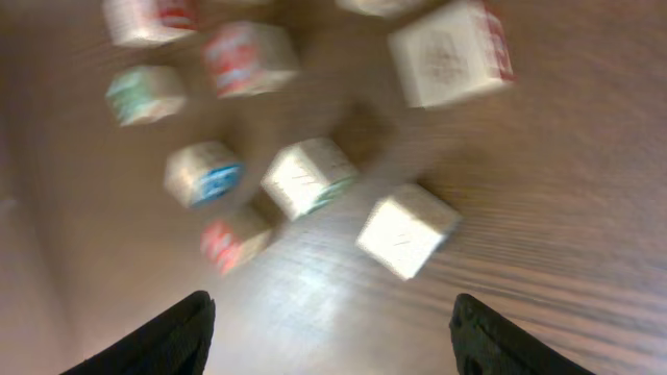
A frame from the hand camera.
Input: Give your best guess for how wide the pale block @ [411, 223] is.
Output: 3 cm
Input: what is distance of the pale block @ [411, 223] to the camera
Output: 15 cm
